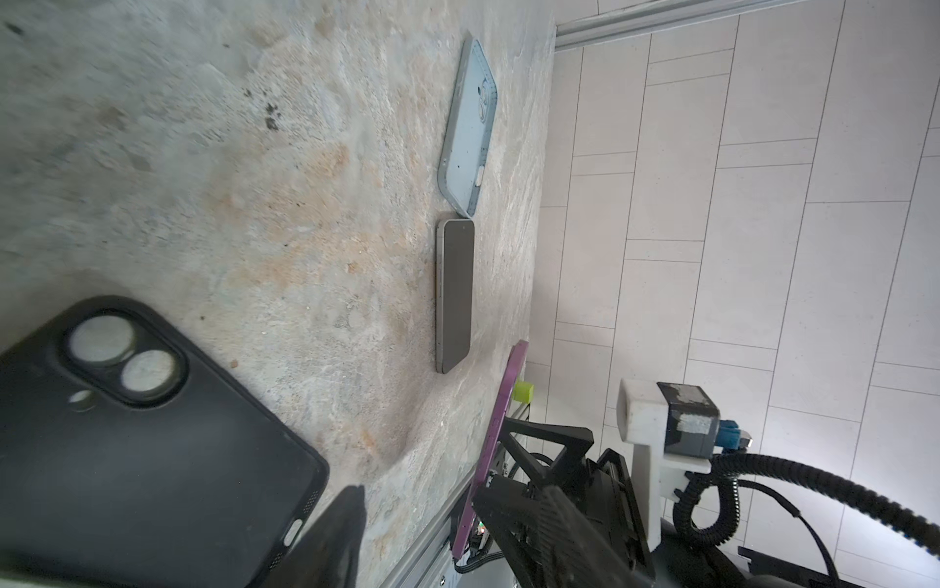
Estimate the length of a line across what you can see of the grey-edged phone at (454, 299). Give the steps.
True size: about 14.5 cm
Edges: (454, 366), (455, 219)
Apparent size = sqrt((455 - 454)^2 + (366 - 219)^2) = 147 px
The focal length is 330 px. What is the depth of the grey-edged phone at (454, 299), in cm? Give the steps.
Depth = focal length * true size / apparent size = 330 * 14.5 / 147 = 32.6 cm
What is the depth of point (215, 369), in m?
0.141
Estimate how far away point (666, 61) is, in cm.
61.8
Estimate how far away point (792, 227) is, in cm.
56.0
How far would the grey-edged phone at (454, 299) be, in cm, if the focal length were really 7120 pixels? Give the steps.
Depth = focal length * true size / apparent size = 7120 * 14.5 / 147 = 702.3 cm
